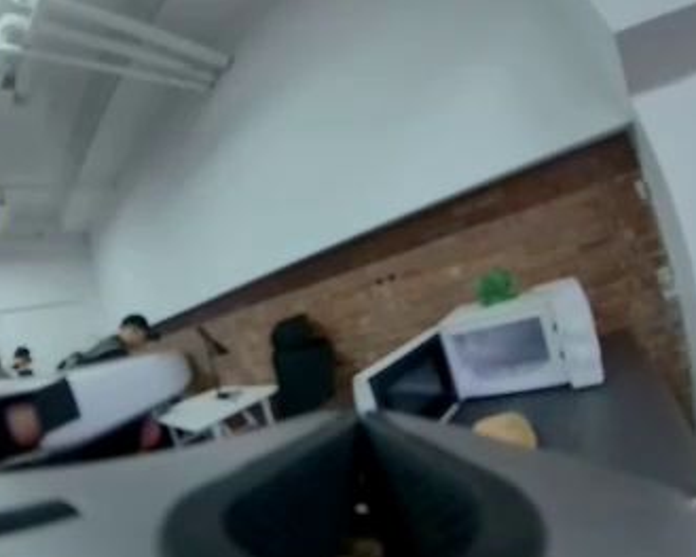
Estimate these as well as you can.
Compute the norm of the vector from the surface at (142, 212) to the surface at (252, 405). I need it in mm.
2114 mm
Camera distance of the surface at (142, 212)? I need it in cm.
267.9 cm
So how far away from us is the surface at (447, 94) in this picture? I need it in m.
1.021 m
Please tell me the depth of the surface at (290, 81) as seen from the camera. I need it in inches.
56.5 in
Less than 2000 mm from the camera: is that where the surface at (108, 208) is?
no
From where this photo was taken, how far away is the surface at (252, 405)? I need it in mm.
1809 mm
